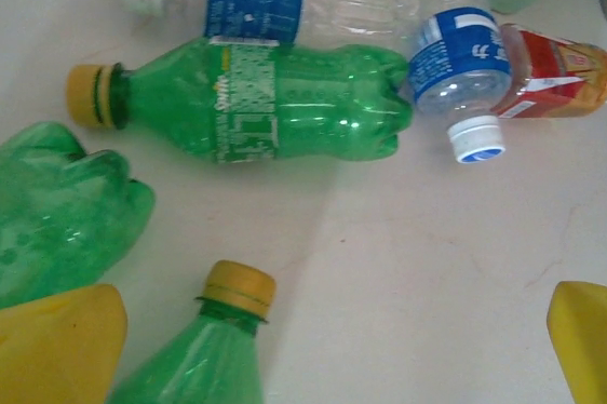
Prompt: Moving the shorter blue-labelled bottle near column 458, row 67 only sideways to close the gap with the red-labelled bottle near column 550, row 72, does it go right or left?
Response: right

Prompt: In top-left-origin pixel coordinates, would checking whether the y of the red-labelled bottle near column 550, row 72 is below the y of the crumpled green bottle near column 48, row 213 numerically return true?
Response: yes

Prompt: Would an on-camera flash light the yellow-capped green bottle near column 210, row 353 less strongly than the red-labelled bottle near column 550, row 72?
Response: no

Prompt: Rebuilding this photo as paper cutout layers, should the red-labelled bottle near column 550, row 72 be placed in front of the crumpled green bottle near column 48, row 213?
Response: no

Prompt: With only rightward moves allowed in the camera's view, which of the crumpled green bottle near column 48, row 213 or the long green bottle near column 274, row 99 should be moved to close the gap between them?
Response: the crumpled green bottle

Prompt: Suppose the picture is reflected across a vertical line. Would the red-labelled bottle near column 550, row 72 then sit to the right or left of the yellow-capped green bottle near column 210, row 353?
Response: left

